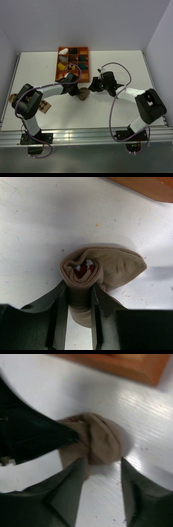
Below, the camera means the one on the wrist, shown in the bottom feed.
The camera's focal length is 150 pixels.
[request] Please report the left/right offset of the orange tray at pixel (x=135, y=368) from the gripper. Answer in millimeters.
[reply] 31 millimeters right or so.
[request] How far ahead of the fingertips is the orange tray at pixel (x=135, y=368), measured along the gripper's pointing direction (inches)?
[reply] 2.5 inches or so.
